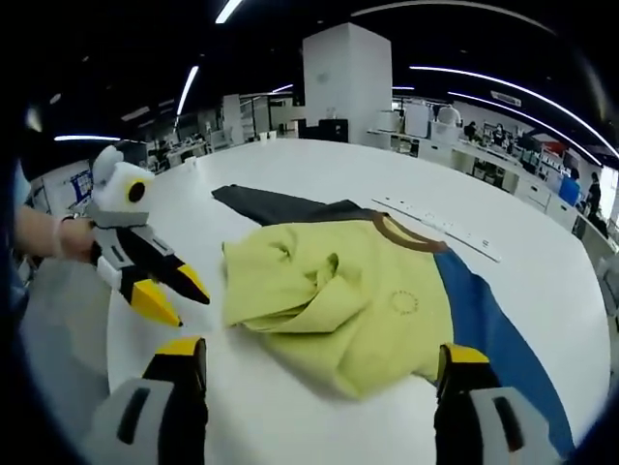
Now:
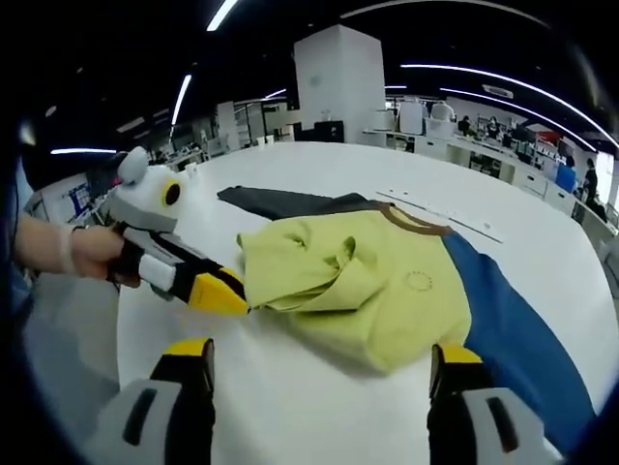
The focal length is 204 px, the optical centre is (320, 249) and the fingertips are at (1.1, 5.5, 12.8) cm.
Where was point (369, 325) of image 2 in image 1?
[345, 349]
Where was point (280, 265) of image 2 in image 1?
[261, 278]
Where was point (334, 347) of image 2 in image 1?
[308, 368]
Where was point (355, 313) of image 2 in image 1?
[331, 336]
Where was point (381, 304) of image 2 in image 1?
[360, 327]
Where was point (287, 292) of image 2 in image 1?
[264, 311]
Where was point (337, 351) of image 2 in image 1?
[311, 372]
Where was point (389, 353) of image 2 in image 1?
[363, 379]
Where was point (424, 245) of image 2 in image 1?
[414, 262]
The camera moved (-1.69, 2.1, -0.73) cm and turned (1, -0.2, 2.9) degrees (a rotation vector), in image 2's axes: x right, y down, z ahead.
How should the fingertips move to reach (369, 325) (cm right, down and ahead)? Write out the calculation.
In image 1: (345, 349)
Lens distortion: too large to triangulate
Depth: about 16.0 cm
Right of the camera: about 4.1 cm
Down from the camera: about 6.4 cm
From the fingertips = (right, down, depth) - fingertips = (4.1, 6.4, 16.0) - (1.1, 5.5, 12.8) = (3.0, 0.9, 3.2) cm
Between the fingers? no
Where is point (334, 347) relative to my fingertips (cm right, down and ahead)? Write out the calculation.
In image 1: (308, 368)
Lens distortion: too large to triangulate
Depth: about 15.8 cm
Right of the camera: about 1.1 cm
Down from the camera: about 8.2 cm
From the fingertips = (right, down, depth) - fingertips = (1.1, 8.2, 15.8) - (1.1, 5.5, 12.8) = (0.0, 2.7, 3.0) cm
Between the fingers? no
